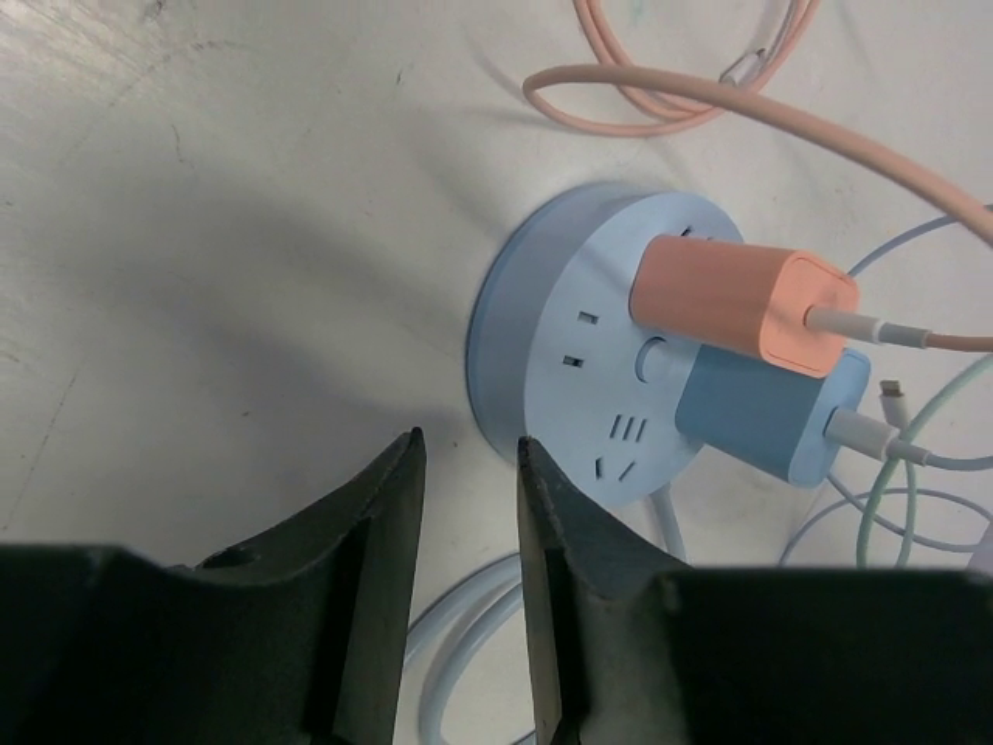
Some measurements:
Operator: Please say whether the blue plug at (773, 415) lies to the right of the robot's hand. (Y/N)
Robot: Y
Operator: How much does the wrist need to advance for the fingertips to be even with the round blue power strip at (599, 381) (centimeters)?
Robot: Roughly 3.0 centimeters ahead of the tips.
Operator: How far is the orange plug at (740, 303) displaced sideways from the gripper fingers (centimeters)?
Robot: Probably 6.4 centimeters to the right.
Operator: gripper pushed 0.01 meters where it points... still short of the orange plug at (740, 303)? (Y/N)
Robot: Y
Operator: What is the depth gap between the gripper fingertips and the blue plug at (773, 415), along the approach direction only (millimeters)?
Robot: Estimated 23 millimeters.
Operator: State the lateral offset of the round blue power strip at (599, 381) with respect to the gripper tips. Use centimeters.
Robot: 3.6 centimeters to the right to line up with the round blue power strip at (599, 381).
